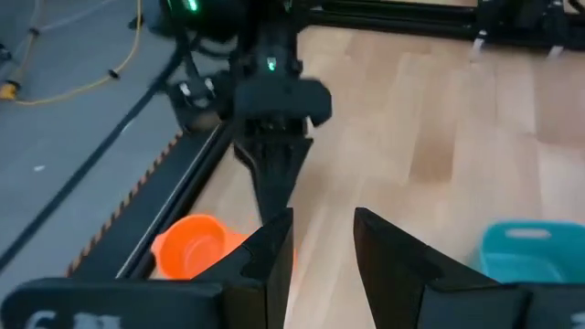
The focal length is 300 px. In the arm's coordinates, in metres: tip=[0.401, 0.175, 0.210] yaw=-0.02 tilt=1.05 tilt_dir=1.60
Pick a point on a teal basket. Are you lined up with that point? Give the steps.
Teal basket: at (531, 251)
Going straight down, the gripper lands: below the image
Gap right in the image ≈ 0.200 m
Gap up in the image ≈ 0.063 m
Image right, in the arm's axes = (cos(yaw), sin(yaw)) = (cos(-0.02), sin(-0.02)) = (1.000, -0.020)
Image up, in the arm's axes = (-sin(yaw), cos(yaw)) = (0.020, 1.000)
Move = gap right · image right + gap up · image up = 0.200 · (1.000, -0.020) + 0.063 · (0.020, 1.000) = (0.201, 0.059) m
Target = tip + move = (0.401, 0.175) + (0.201, 0.059) = (0.602, 0.234) m
Length of the move = √(0.201² + 0.059²) = 0.209 m
Lined up (within 0.02 m)? 0.209 ≥ 0.02, so no
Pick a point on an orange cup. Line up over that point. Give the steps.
Orange cup: at (197, 241)
Going straight down, the gripper lands: below the image
Gap right in the image ≈ -0.139 m
Gap up in the image ≈ 0.093 m
Image right, in the arm's axes = (cos(yaw), sin(yaw)) = (cos(-0.02), sin(-0.02)) = (1.000, -0.020)
Image up, in the arm's axes = (-sin(yaw), cos(yaw)) = (0.020, 1.000)
Move = gap right · image right + gap up · image up = -0.139 · (1.000, -0.020) + 0.093 · (0.020, 1.000) = (-0.137, 0.096) m
Target = tip + move = (0.401, 0.175) + (-0.137, 0.096) = (0.264, 0.271) m
Length of the move = √((-0.137)² + 0.096²) = 0.167 m
Lined up already (within 0.02 m)? 0.167 ≥ 0.02, so no
